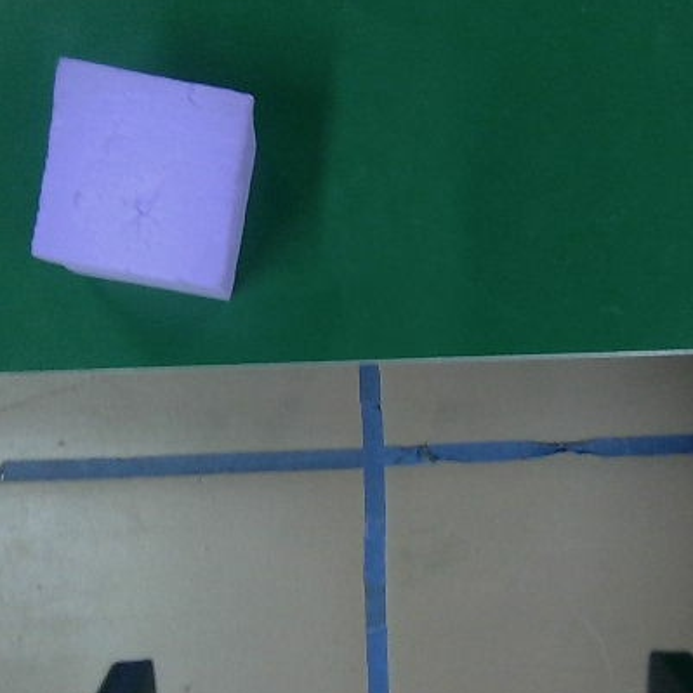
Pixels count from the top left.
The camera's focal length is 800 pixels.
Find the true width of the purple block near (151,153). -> 63mm.
